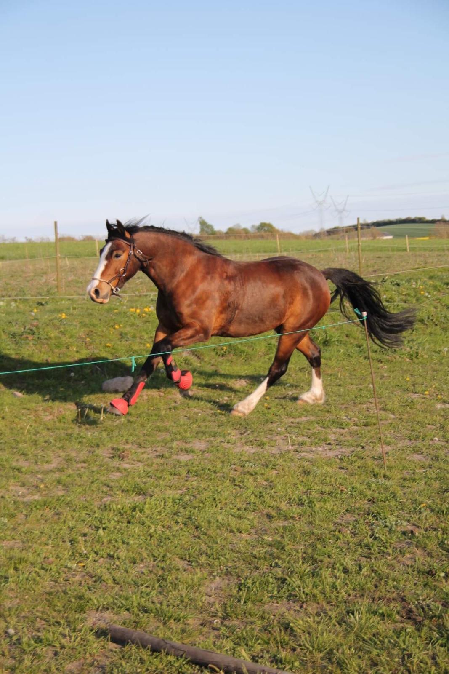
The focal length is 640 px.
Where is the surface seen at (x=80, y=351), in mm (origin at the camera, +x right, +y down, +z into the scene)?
(-2403, 242, 10609)

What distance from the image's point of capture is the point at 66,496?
5402 mm

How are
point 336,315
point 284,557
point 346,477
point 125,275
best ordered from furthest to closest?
point 336,315, point 125,275, point 346,477, point 284,557

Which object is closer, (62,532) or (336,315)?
(62,532)

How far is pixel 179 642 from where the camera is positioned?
340 cm

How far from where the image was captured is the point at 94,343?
10938mm

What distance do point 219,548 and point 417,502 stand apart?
1.75 meters

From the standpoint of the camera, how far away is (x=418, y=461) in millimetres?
6203

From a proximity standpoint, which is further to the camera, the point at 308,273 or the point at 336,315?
the point at 336,315

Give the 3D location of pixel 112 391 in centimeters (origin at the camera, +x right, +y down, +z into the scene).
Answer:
(-160, 77, 909)

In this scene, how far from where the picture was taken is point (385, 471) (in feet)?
19.2

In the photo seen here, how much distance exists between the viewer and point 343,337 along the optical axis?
41.4 ft

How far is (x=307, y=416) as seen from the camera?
26.7 ft

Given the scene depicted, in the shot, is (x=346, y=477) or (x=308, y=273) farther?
(x=308, y=273)

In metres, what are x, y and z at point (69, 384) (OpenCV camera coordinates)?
(-2.29, 0.70, 9.41)

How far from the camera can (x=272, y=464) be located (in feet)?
20.1

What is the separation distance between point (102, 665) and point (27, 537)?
1580 millimetres

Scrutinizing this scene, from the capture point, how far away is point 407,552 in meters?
4.33

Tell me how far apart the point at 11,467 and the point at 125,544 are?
2.15 meters

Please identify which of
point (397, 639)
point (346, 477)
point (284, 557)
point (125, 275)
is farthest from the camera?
point (125, 275)

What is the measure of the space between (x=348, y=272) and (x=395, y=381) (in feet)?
6.20

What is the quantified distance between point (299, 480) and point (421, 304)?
31.9ft

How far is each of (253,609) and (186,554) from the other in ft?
2.66
